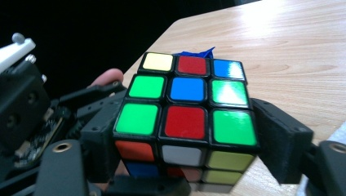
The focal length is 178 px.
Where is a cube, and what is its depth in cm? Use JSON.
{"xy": [185, 122], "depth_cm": 6.9}
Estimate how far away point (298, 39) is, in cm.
28.9
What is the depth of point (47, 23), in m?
0.843
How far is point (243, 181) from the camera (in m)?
0.186
